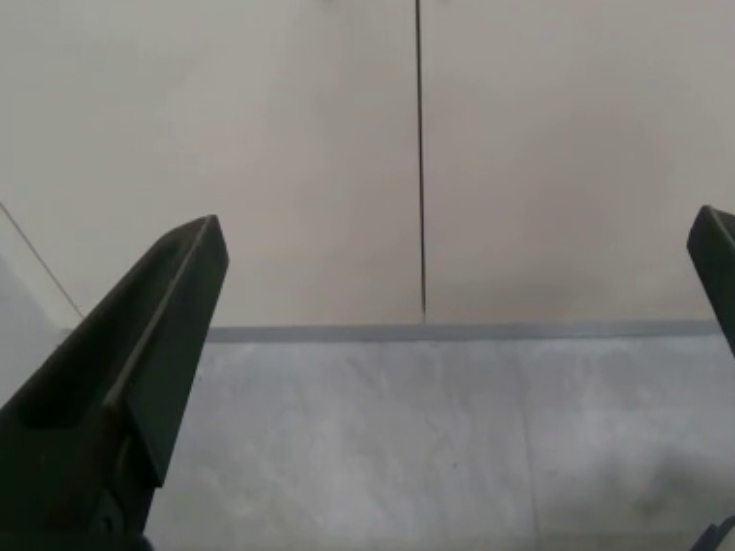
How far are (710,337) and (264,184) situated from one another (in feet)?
1.990

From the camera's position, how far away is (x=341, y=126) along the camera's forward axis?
1.636ft

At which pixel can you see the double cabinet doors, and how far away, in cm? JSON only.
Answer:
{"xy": [416, 99], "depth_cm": 47.8}

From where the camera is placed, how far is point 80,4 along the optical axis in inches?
16.75

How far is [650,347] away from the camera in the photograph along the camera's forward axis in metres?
0.791

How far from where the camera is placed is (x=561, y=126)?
495 mm

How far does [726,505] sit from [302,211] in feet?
1.801

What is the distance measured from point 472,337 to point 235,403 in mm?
298

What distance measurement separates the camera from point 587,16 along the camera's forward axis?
0.422 metres

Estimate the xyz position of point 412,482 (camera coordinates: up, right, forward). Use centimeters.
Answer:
(-22.4, 5.0, 69.6)

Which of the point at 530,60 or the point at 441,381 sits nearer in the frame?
the point at 530,60

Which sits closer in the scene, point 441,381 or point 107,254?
point 107,254

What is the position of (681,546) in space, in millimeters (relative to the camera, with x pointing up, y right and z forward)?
(-284, 330, 651)

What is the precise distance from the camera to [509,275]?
640 millimetres

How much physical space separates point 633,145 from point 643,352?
0.365 meters

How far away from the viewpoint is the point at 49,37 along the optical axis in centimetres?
44.5

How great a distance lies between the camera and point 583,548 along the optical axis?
0.645 m

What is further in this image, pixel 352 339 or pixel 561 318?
pixel 352 339
